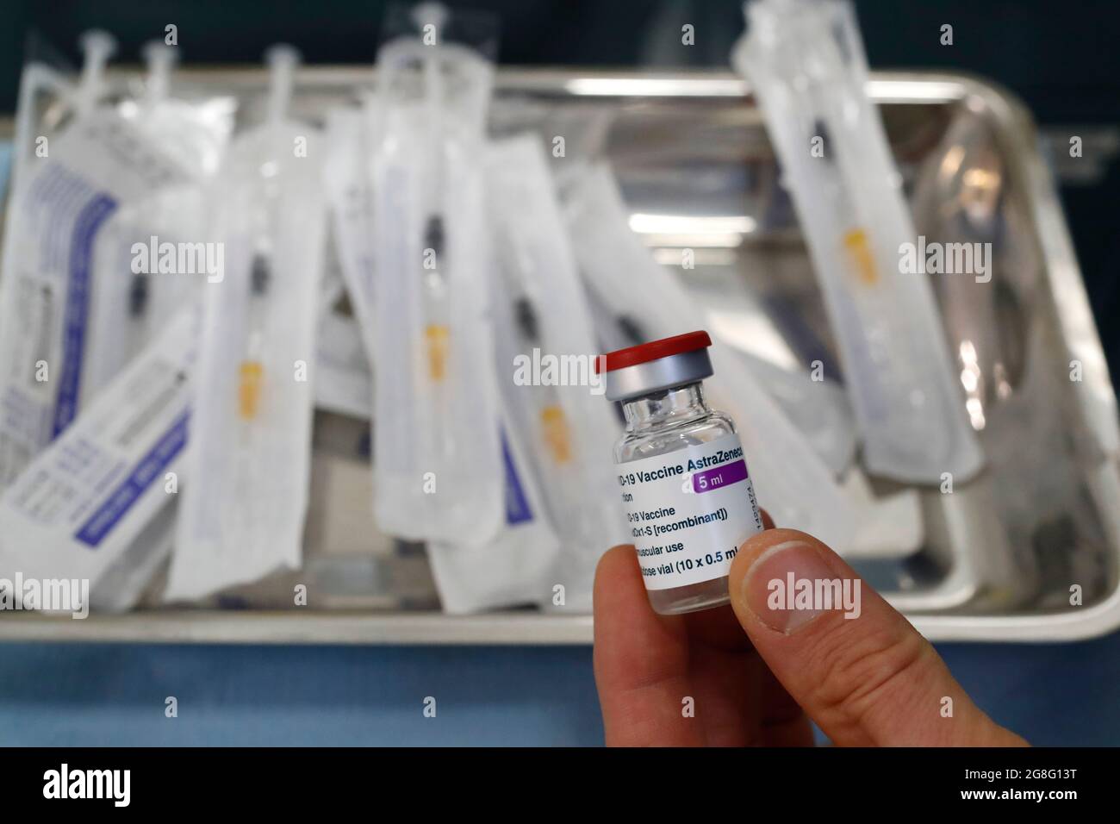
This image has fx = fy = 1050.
Length of the red plastic cap?
A) 1.0 centimetres
B) 9.9 centimetres
C) 2.1 centimetres
D) 4.5 centimetres
Answer: C) 2.1 centimetres
width of the vial label?
A) 7.6 centimetres
B) 4.3 centimetres
C) 2.5 centimetres
Answer: C) 2.5 centimetres
Looking at the picture, what's the actual width of the vaccine vial located at (x=680, y=473)?
Answer: 2.2 centimetres
